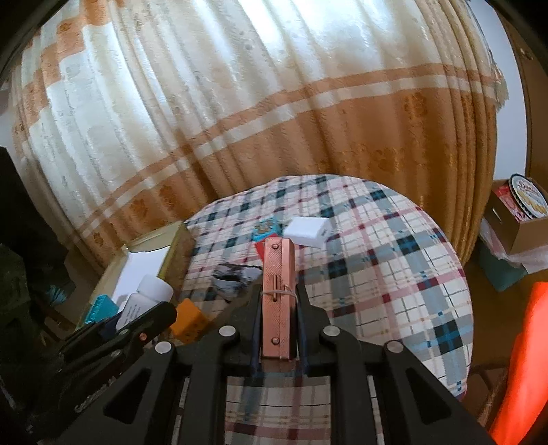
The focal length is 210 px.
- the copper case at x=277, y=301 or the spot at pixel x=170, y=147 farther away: spot at pixel x=170, y=147
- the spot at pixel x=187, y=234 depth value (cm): 37.6
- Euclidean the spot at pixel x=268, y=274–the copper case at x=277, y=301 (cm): 1.8
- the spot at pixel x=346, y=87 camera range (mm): 413
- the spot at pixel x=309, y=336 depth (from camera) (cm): 7.8
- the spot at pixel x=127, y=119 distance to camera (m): 0.438
